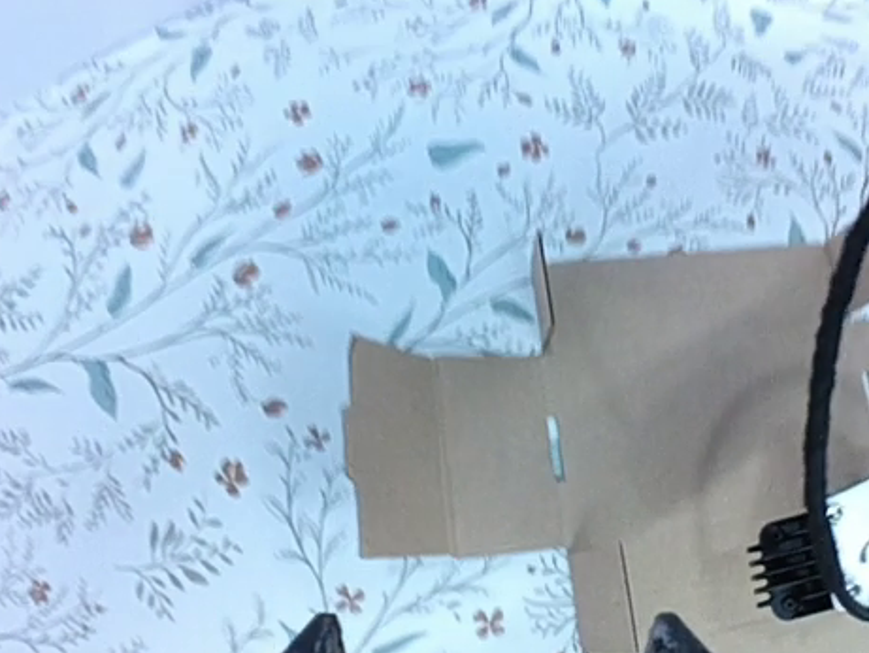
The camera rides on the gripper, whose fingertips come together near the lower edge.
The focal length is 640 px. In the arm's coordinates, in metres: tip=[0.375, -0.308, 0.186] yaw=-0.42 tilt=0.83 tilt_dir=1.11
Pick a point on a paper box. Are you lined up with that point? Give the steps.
Paper box: pixel (636, 448)
Going straight down, the gripper lands at: (477, 601)
Error right in the image: about 0.074 m
Error up in the image: about 0.069 m
Image right, in the arm's axes = (cos(yaw), sin(yaw)) = (cos(-0.42), sin(-0.42)) = (0.913, -0.408)
Image up, in the arm's axes = (-sin(yaw), cos(yaw)) = (0.408, 0.913)
Move = error right * image right + error up * image up = 0.074 * (0.913, -0.408) + 0.069 * (0.408, 0.913) = (0.096, 0.033) m
New position = tip + move = (0.375, -0.308) + (0.096, 0.033) = (0.471, -0.275) m
Length of the move = sqrt(0.096^2 + 0.033^2) = 0.102 m
Lined up (within 0.02 m)? 0.102 >= 0.02, so no
